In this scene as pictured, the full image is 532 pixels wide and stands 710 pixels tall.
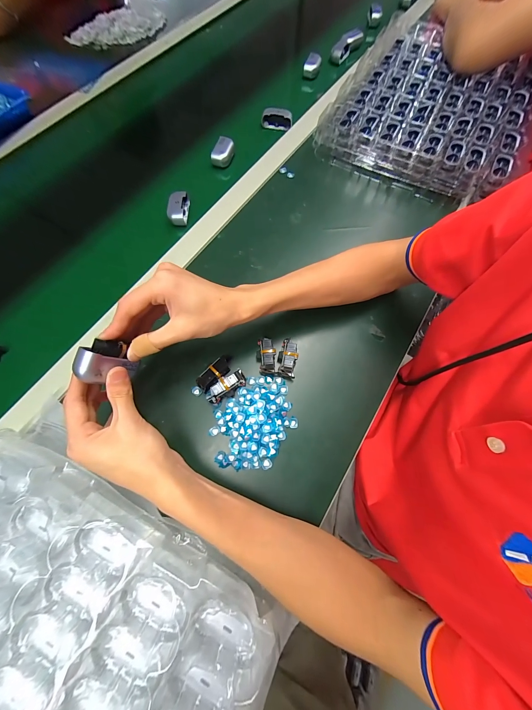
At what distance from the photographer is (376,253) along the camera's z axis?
318 mm

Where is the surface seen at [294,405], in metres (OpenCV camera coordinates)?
(0.037, 0.065, 0.331)

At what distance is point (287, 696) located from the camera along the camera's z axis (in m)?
0.318

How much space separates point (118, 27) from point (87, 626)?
1131mm

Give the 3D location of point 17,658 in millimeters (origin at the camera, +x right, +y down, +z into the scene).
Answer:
(-212, 259, 218)

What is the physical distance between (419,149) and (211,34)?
67.3cm

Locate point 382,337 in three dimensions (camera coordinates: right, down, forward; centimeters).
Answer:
(16.7, -2.5, 36.9)

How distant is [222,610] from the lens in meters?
0.236

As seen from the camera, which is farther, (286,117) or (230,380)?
(286,117)

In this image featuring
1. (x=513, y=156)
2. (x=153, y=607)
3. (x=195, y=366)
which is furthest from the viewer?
(x=513, y=156)

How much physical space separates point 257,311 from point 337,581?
0.262 metres

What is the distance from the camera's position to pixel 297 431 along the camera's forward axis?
1.042 ft

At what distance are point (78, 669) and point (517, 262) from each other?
1.631 ft

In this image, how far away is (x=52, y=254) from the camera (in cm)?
49.2

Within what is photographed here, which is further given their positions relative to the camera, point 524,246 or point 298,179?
point 298,179

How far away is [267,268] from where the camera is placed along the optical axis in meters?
0.403

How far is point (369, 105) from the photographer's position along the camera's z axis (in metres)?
0.472

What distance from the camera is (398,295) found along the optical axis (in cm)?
38.3

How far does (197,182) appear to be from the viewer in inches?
19.74

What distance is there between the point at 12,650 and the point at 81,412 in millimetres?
208

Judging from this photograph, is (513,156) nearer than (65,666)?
No

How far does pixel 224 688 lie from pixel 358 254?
1.466 feet

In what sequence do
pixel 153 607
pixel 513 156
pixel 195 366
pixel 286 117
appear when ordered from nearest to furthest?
1. pixel 153 607
2. pixel 195 366
3. pixel 513 156
4. pixel 286 117
